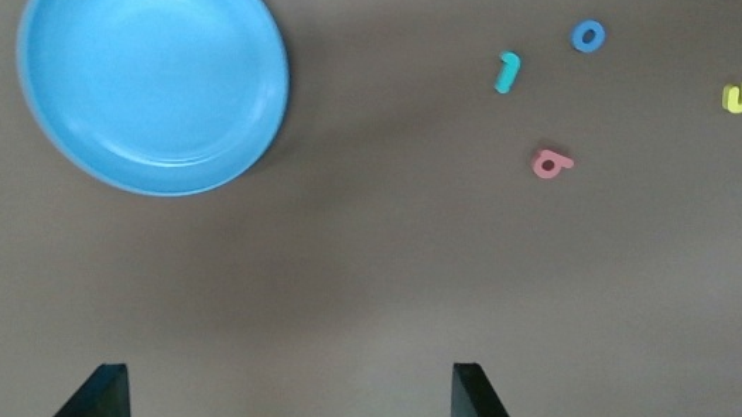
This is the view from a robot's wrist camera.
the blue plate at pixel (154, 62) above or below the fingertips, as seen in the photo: Above.
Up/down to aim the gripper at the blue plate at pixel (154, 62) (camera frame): Up.
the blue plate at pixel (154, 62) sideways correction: Left by 12.5 centimeters.
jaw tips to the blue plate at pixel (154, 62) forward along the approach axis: 27.5 centimeters.
